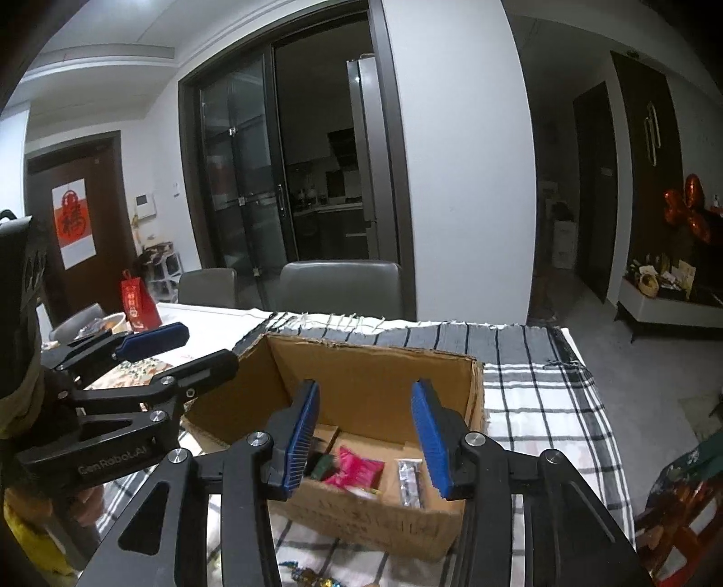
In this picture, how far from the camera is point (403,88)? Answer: Around 0.97 m.
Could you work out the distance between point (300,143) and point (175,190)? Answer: Around 2.23 m.
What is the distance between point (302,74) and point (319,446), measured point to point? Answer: Around 3.87 m.
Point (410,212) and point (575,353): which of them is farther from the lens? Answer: Point (410,212).
